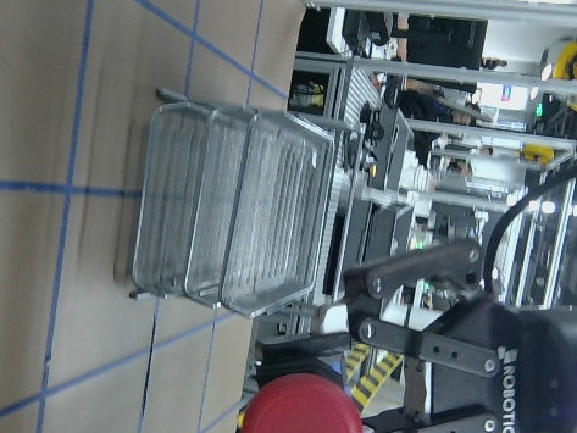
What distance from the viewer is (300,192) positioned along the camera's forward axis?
0.905 meters

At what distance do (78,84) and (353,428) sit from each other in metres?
0.517

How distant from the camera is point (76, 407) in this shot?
0.729m

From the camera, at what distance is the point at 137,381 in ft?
2.837

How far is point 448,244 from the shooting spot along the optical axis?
11.42 inches

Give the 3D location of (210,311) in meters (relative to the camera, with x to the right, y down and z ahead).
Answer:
(-0.148, 0.181, 1.071)

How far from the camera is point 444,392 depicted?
0.913 ft

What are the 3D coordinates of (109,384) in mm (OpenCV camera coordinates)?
(-253, 238, 792)

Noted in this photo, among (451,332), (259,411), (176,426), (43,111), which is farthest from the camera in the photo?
(176,426)

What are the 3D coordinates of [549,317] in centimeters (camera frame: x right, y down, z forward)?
(13.1, 5.1, 27.8)

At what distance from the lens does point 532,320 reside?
279mm

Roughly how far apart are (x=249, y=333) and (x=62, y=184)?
0.748 m

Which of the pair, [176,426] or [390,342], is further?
[176,426]

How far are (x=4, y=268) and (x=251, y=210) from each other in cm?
33.0

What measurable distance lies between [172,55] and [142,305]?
36.3 cm

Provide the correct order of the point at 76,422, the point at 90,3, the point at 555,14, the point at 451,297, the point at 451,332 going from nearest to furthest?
1. the point at 451,332
2. the point at 451,297
3. the point at 90,3
4. the point at 76,422
5. the point at 555,14

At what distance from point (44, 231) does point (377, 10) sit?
2.441ft

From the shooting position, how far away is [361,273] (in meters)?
0.280

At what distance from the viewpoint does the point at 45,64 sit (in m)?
0.583

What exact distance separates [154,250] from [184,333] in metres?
0.244

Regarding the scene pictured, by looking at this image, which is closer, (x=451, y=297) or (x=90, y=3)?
(x=451, y=297)

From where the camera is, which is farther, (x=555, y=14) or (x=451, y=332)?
(x=555, y=14)

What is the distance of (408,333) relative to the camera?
0.277 metres
